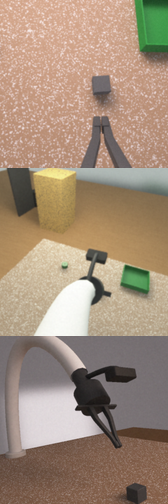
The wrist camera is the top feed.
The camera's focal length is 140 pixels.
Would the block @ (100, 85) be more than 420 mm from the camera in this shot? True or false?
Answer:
False
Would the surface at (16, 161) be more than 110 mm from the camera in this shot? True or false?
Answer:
True
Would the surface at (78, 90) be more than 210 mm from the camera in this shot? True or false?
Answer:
True
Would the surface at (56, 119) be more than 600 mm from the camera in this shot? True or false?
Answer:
False
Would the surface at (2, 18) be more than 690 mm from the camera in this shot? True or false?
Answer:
False
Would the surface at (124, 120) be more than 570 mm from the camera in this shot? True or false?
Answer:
False
